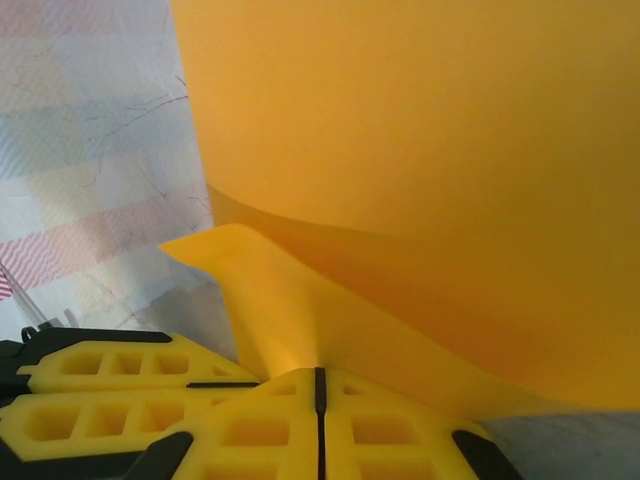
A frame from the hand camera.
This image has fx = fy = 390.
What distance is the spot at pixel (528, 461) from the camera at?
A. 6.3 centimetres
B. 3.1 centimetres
A
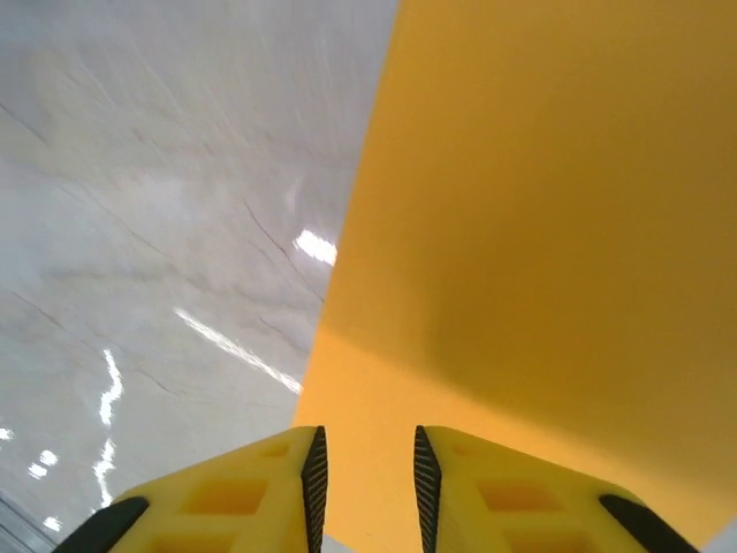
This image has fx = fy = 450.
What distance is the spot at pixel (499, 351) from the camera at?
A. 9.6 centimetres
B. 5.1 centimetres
A
